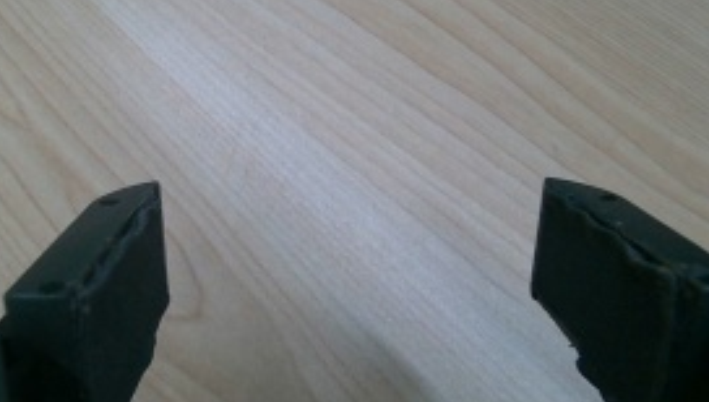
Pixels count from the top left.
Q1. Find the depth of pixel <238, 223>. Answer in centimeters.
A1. 13.9 cm

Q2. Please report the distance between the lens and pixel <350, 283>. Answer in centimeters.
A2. 13.9 cm

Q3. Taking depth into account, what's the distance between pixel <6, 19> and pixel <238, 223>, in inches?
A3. 3.6 in

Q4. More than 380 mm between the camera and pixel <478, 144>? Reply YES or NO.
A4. NO

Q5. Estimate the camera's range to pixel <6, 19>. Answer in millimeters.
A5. 151 mm

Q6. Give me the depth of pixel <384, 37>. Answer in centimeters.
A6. 17.8 cm

